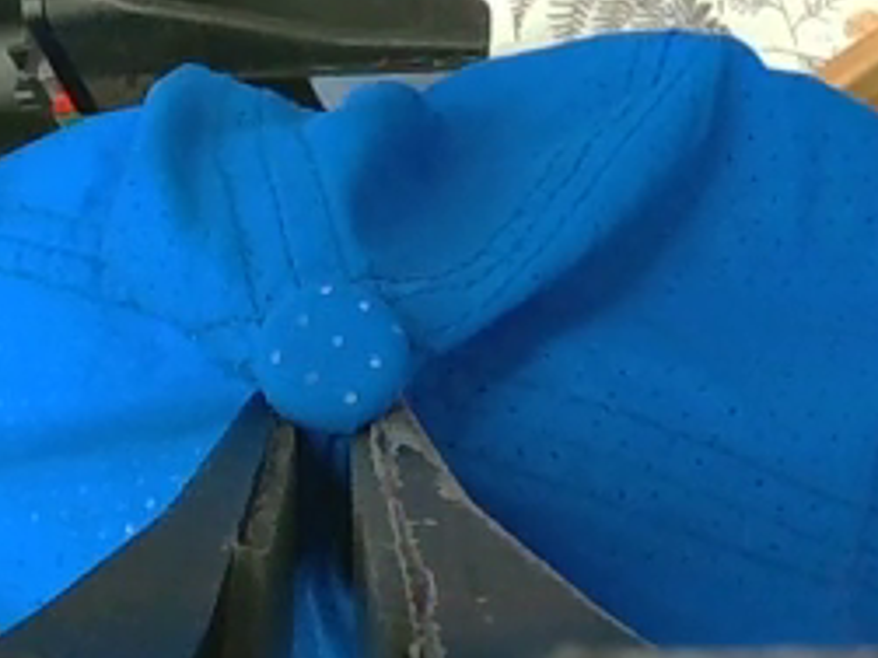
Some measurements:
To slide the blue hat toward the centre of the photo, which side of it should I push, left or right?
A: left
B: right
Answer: B: right
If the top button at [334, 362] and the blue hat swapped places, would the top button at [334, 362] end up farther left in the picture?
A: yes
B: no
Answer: B: no
